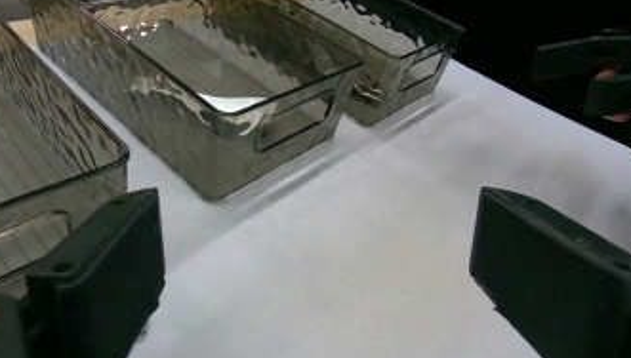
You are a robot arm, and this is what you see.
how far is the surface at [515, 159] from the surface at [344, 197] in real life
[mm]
The distance is about 216mm.
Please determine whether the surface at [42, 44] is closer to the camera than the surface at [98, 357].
no
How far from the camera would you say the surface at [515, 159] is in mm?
Somewhere near 438mm.
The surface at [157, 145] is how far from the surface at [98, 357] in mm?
It's about 249mm.
